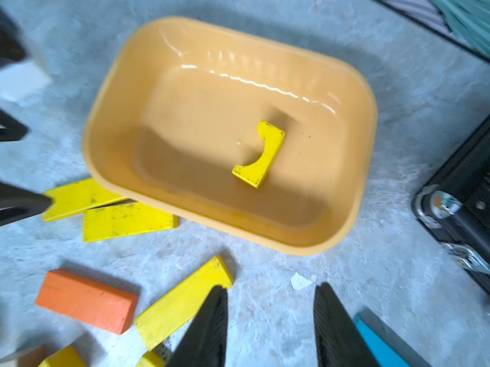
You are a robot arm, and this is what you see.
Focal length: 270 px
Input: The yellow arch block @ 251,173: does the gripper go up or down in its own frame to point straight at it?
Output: For pointing at the yellow arch block @ 251,173, the required vertical shift in the gripper frame is down.
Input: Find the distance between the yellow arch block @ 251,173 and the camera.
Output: Around 9.9 inches.
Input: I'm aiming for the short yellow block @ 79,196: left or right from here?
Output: Should be left.
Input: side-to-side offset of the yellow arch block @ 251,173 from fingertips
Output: Close to 0.5 inches to the left.
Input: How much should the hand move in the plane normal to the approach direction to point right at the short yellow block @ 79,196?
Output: It's 7.2 inches to the left and 2.9 inches down.
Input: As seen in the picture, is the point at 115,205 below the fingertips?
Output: No.
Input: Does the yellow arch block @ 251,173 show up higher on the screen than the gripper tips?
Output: Yes.
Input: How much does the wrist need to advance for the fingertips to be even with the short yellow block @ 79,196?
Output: 6.0 inches along the approach axis.
